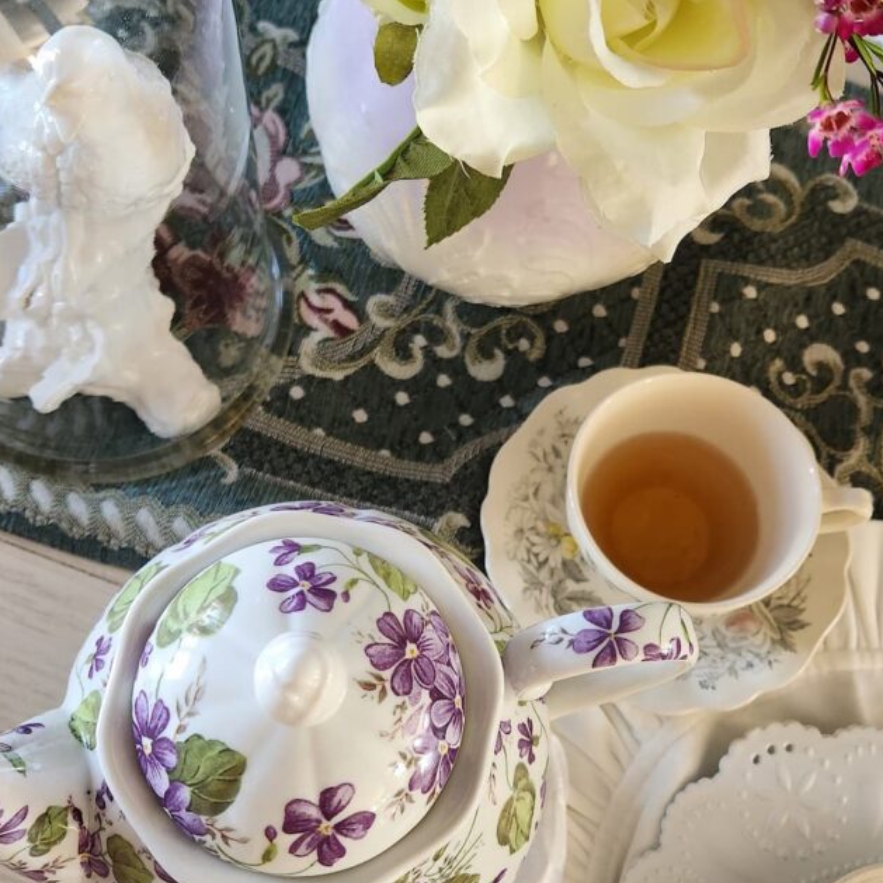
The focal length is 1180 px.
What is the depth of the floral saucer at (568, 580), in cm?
59.6
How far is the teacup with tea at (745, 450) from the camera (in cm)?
59.0
